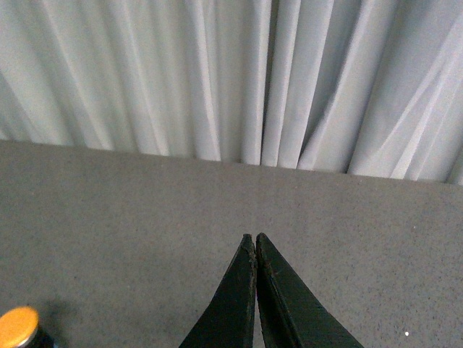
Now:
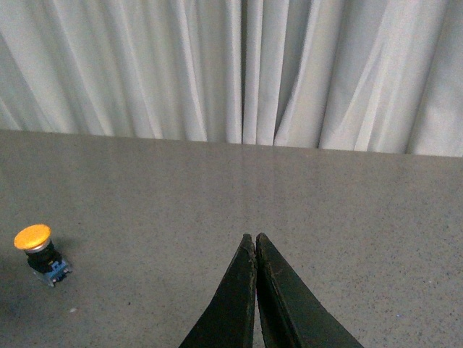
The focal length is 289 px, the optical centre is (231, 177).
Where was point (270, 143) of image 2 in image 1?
[294, 166]
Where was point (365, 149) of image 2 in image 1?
[402, 177]
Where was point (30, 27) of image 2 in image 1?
[14, 23]
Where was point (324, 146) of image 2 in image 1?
[356, 172]
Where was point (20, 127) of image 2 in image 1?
[6, 137]
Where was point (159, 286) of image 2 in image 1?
out of view
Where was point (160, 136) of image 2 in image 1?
[167, 153]
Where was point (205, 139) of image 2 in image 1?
[218, 158]
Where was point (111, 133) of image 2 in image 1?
[111, 147]
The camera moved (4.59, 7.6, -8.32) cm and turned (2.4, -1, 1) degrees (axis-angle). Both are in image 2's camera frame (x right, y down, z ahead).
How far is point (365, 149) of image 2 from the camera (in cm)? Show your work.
In image 1: (402, 177)
Lens distortion: small
With the camera's turn undone = (402, 177) rotated by (-2.4, 1, -1) degrees = (409, 186)
Parallax in x = 409 - 365 = 44 px
Pixels from centre = 409 - 231 = 178 px
Depth = (focal length × move right - pixels from centre × move ahead) / parallax = (289 × 4.59 - 178 × (-8.32)) / 44 = (1326.51 - (-1480.96)) / 44 = 2807.47 / 44 = 63.8 cm
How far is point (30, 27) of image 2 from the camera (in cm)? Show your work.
In image 1: (14, 23)
Lens distortion: small
With the camera's turn undone = (14, 23) rotated by (-2.4, 1, -1) degrees = (24, 44)
Parallax in y = 44 - 27 = 17 px
Pixels from centre = 44 - 177 = -133 px
Depth = (focal length × move down - pixels from centre × move ahead) / parallax = (289 × 7.6 - (-133) × (-8.32)) / 17 = (2196.4 - 1106.56) / 17 = 1089.84 / 17 = 64.1 cm
